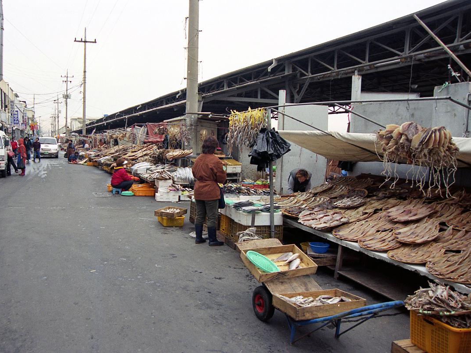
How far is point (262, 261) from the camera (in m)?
4.20
